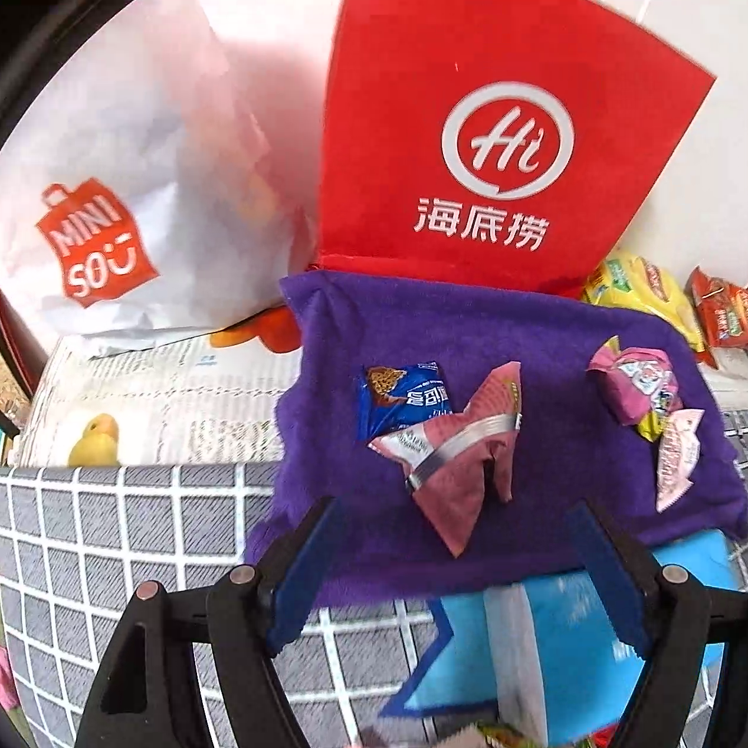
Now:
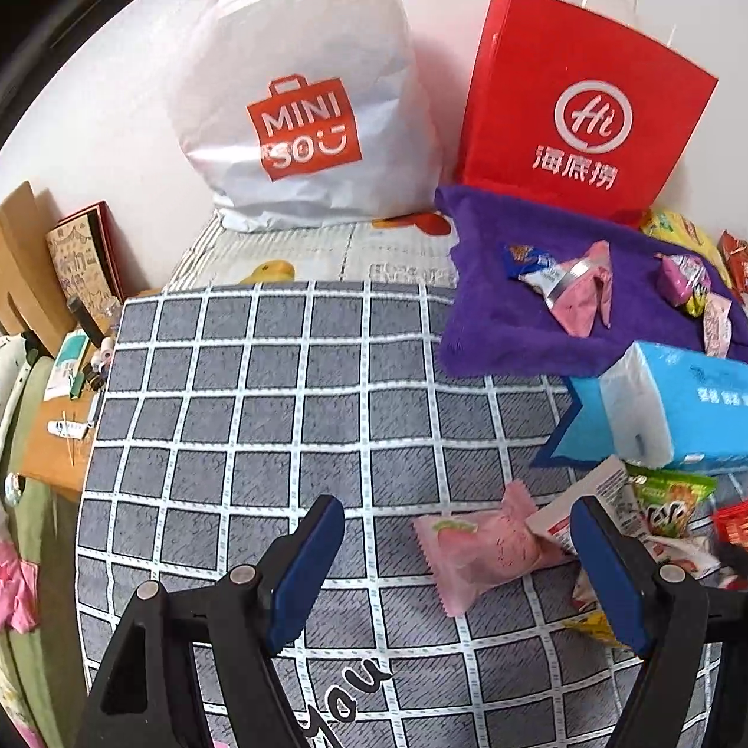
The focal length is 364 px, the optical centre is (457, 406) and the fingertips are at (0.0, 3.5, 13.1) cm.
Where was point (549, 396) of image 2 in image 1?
[404, 632]
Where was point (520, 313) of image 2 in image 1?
[367, 511]
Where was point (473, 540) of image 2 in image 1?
out of view
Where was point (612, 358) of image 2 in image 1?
[501, 576]
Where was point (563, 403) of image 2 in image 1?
[425, 636]
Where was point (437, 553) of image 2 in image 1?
out of view
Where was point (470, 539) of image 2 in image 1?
out of view
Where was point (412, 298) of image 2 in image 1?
[226, 493]
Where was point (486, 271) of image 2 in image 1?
[321, 441]
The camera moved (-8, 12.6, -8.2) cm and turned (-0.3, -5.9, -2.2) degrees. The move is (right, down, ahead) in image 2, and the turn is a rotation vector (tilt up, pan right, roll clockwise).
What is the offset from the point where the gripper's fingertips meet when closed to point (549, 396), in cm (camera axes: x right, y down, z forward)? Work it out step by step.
Match in image 1: (404, 632)
Lens distortion: too large to triangulate
Estimated depth ≈ 25.2 cm
Right of the camera = (x − centre x) × depth / focal length = (549 − 457) × 25.2 / 364 = 6.4 cm
Down from the camera = (y − centre y) × depth / focal length = (396 − 406) × 25.2 / 364 = -0.7 cm
From the fingertips = (right, down, depth) − fingertips = (6.4, -0.7, 25.2) − (0.0, 3.5, 13.1) = (6.4, -4.2, 12.1) cm
Between the fingers? no
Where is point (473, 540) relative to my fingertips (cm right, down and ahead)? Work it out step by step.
Match in image 1: out of view, so can't triangulate
Estimated depth ≈ 17.3 cm
Right of the camera ≈ 0.8 cm
Down from the camera ≈ 6.7 cm
From the fingertips = (right, down, depth) − fingertips = (0.8, 6.7, 17.3) − (0.0, 3.5, 13.1) = (0.8, 3.2, 4.2) cm
Between the fingers? no
